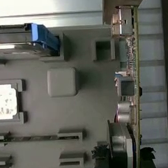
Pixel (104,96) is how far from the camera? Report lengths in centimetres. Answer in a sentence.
The camera sees pixel (104,96) at a depth of 41.3cm.
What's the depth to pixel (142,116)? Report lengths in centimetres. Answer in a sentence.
Along the camera's viewing axis, pixel (142,116) is 41.5cm out.
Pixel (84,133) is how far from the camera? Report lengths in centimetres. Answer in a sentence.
In camera coordinates, pixel (84,133) has a depth of 41.6cm.
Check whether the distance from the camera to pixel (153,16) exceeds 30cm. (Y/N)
Y.
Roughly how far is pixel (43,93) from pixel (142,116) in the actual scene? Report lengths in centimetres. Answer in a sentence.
The actual distance between pixel (43,93) and pixel (142,116) is close to 15.4cm.
